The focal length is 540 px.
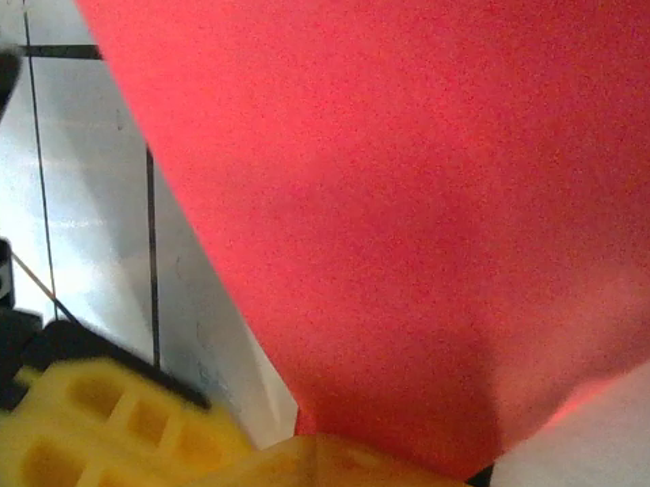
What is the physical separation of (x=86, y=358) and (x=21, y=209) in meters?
0.170

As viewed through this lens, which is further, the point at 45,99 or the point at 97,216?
the point at 45,99

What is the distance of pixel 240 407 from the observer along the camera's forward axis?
119 mm

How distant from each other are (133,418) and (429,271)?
71 mm

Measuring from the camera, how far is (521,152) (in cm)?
5.8

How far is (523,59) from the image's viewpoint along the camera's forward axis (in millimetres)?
56

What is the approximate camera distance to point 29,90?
205 millimetres

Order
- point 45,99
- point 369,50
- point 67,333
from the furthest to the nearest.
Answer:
1. point 45,99
2. point 67,333
3. point 369,50

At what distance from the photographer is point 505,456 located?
0.070 metres

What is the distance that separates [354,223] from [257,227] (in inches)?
0.72

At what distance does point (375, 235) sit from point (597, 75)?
0.031 meters

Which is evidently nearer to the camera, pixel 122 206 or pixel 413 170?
pixel 413 170

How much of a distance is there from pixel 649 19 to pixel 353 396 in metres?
0.060

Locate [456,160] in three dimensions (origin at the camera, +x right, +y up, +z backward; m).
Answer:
(0.015, 0.009, -0.063)

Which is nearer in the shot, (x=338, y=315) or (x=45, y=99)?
(x=338, y=315)

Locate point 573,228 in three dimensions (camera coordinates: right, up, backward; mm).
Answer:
(26, 2, -57)

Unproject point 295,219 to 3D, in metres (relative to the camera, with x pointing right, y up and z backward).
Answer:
(-0.004, 0.004, -0.079)

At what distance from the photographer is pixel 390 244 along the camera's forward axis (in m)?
0.071

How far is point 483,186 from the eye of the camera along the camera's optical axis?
6.2 centimetres

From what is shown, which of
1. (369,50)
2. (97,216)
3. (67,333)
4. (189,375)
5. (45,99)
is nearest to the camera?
(369,50)

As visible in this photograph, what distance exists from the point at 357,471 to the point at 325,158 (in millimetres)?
44

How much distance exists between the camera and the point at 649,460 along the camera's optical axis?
57mm

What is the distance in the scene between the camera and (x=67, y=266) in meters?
0.204
